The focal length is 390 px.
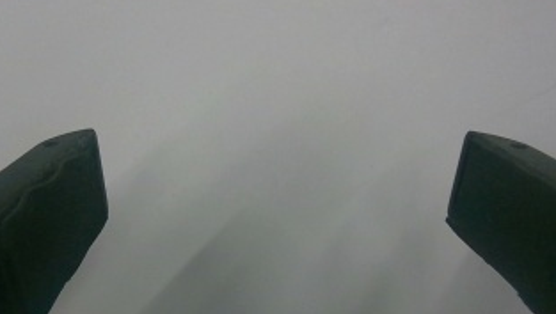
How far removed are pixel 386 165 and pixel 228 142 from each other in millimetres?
58

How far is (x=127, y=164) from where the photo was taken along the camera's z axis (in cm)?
13.7

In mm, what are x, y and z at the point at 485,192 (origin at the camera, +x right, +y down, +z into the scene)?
(43, 7, 82)

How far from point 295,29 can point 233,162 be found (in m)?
0.075

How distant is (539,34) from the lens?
0.177 m

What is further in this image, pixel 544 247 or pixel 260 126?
pixel 260 126

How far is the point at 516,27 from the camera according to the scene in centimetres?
18.0

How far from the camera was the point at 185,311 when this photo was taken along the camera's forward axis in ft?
0.364

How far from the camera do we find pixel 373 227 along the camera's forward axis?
0.127m

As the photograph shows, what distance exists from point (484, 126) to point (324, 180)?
0.065m

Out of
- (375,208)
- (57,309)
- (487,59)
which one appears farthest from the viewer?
(487,59)

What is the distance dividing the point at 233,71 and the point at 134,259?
0.086 metres

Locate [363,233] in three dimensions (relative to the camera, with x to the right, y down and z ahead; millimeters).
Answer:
(27, 25, 126)

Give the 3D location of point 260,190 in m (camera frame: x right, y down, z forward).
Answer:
(-0.006, 0.012, 0.133)

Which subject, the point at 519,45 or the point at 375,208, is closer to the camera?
the point at 375,208

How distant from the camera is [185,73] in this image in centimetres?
16.1

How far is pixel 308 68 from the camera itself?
16.4 cm

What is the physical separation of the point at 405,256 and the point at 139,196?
0.294 feet

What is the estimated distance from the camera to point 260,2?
0.187 m

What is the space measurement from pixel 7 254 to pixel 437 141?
136 mm

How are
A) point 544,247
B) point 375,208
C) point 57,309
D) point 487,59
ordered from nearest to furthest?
point 544,247 < point 57,309 < point 375,208 < point 487,59

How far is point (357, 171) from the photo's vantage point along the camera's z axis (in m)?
0.138
